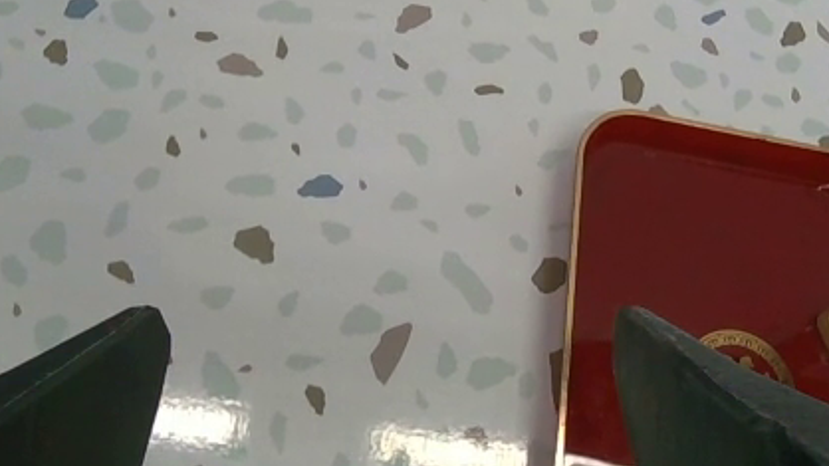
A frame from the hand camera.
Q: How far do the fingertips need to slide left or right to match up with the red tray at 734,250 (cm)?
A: right: 15.4 cm
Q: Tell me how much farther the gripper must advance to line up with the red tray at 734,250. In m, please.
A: 0.143 m
